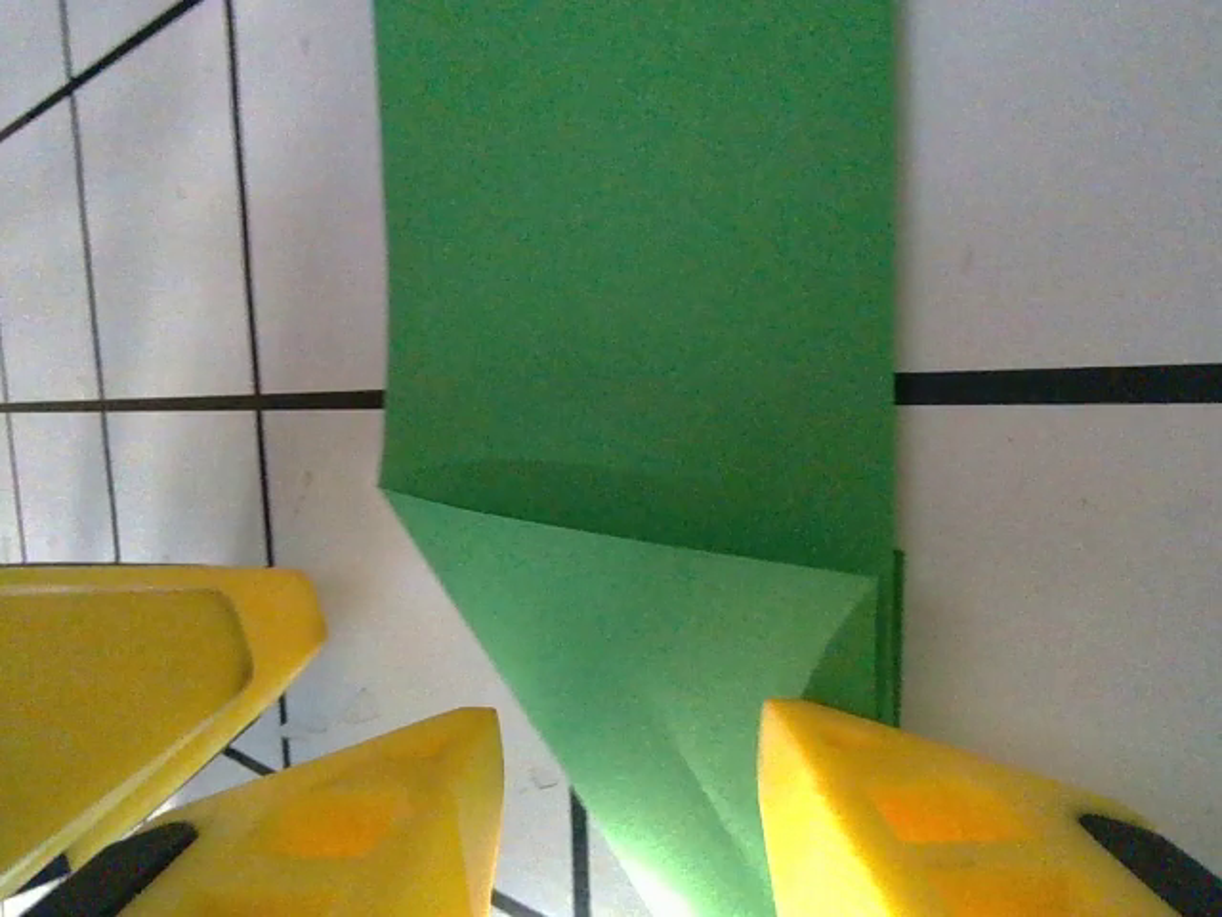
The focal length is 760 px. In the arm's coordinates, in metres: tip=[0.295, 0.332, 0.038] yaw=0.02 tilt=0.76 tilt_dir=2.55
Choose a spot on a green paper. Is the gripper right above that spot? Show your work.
Green paper: at (642, 190)
Where the gripper would land: (719, 692)
Error right in the image ≈ -0.012 m
Error up in the image ≈ 0.074 m
Image right, in the arm's axes = (cos(yaw), sin(yaw)) = (cos(0.02), sin(0.02)) = (1.000, 0.020)
Image up, in the arm's axes = (-sin(yaw), cos(yaw)) = (-0.020, 1.000)
Move = error right · image right + error up · image up = -0.012 · (1.000, 0.020) + 0.074 · (-0.020, 1.000) = (-0.013, 0.074) m
Goal = tip + move = (0.295, 0.332) + (-0.013, 0.074) = (0.282, 0.406) m
Length of the move = √((-0.013)² + 0.074²) = 0.075 m
Lined up (within 0.02 m)? 0.075 ≥ 0.02, so no
